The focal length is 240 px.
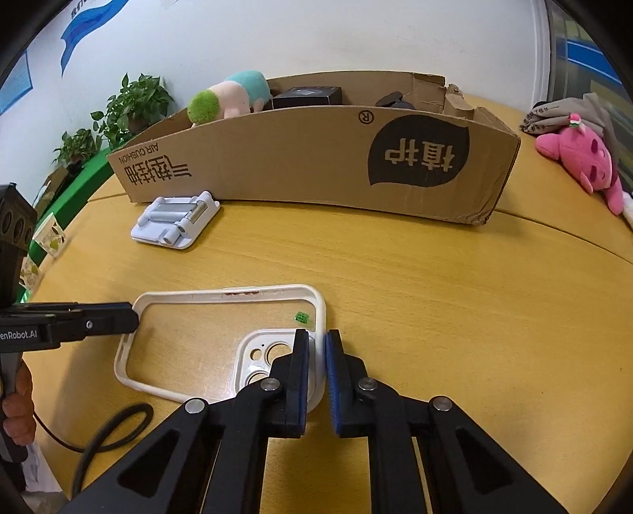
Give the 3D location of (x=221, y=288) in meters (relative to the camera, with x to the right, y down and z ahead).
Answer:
(-0.062, 0.011, 0.156)

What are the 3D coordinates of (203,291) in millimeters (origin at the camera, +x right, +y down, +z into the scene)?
(-76, 13, 156)

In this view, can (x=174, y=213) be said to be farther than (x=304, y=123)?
Yes

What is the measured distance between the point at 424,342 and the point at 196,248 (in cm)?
18.7

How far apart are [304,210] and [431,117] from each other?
125 millimetres

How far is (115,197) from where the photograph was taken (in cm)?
33.2

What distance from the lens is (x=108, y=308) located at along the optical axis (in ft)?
0.380

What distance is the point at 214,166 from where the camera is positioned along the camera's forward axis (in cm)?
18.8

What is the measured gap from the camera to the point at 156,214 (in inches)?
8.01

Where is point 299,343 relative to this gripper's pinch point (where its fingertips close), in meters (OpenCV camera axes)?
(-0.007, -0.005, -0.026)

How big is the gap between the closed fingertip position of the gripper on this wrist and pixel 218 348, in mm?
59

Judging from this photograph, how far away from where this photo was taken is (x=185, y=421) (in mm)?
55

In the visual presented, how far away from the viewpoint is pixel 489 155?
11.2 cm

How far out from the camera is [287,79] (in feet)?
1.225

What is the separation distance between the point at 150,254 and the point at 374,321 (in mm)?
210

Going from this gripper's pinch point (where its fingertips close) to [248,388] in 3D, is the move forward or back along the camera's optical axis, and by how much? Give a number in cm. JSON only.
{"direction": "back", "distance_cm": 5.6}

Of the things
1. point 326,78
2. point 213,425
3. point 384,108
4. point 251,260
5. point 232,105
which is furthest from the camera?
point 326,78

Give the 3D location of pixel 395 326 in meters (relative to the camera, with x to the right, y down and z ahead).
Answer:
(0.045, 0.030, 0.128)

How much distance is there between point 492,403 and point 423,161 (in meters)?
0.151

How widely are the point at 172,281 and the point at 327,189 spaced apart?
0.143 meters

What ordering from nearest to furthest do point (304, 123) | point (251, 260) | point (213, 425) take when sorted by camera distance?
point (213, 425), point (304, 123), point (251, 260)

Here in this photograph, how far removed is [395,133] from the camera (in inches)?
4.97

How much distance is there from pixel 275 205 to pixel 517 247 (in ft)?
0.701

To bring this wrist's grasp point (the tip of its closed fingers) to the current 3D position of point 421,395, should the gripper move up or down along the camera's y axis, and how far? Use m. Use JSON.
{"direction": "down", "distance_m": 0.025}

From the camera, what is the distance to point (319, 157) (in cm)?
15.7

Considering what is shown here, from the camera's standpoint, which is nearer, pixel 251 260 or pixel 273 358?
pixel 273 358

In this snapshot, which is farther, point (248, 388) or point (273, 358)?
point (273, 358)
